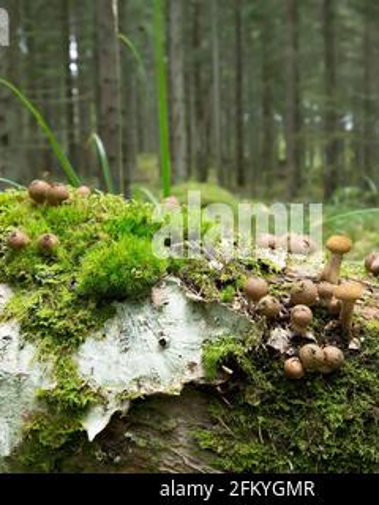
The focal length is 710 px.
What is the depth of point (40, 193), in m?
0.67
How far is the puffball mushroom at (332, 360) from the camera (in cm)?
55.6
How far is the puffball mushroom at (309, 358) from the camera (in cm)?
55.3
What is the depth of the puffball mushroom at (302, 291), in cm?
59.9
